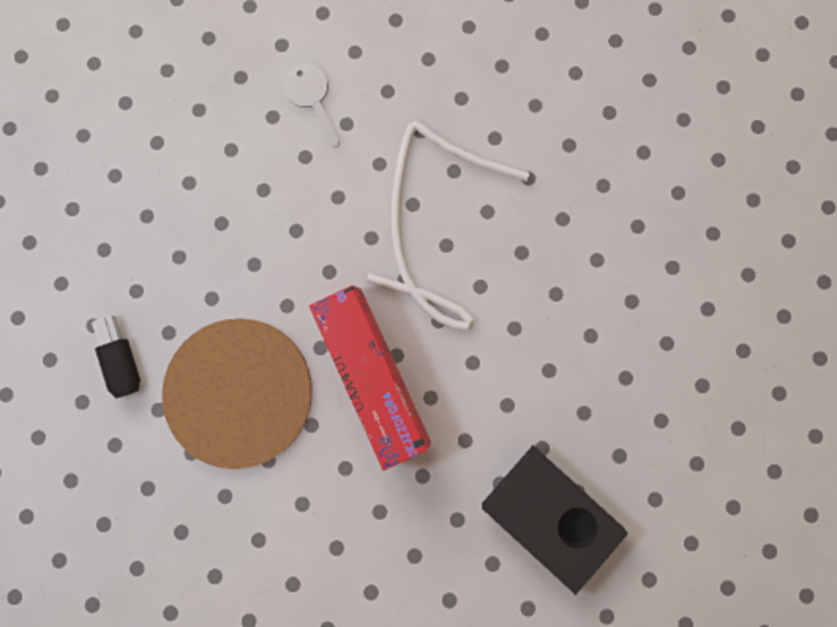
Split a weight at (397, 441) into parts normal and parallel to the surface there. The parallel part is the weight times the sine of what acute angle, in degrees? 0
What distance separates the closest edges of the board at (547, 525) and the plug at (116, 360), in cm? 20.9
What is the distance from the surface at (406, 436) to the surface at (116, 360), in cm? 17.5
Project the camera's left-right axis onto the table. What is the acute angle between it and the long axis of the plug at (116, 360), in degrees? 71
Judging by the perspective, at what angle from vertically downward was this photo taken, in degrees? 5
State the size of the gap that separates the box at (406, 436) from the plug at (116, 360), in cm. 11.1
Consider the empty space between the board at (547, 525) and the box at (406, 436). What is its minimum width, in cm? 4.5
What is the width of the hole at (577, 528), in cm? 2.2
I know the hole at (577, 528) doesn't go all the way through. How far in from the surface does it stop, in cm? 1.6
